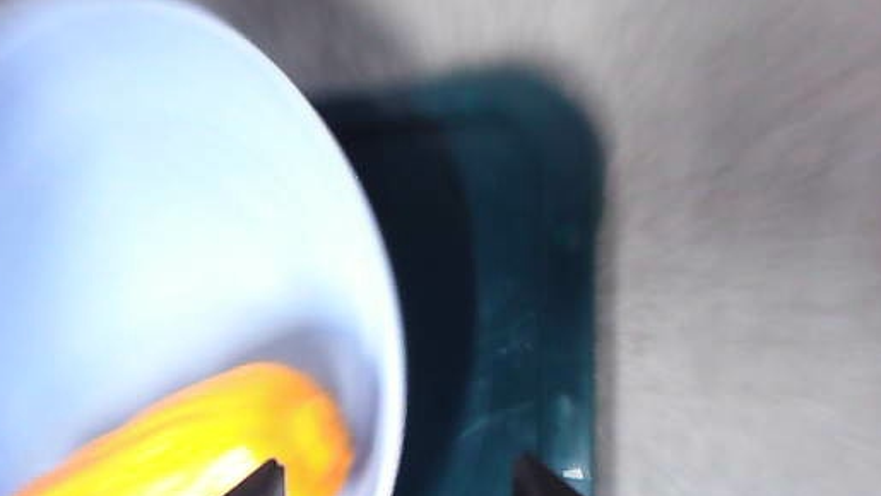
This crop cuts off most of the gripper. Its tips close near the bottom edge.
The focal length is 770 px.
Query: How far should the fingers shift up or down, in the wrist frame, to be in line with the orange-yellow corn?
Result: Down 3.8 centimetres
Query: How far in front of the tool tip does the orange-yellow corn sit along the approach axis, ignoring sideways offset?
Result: About 5.4 centimetres
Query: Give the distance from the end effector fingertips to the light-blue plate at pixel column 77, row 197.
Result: About 17.8 centimetres
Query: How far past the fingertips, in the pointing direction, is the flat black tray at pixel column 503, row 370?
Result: About 6.8 centimetres
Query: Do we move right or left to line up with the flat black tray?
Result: Right
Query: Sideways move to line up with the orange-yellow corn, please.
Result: Left 6.0 centimetres
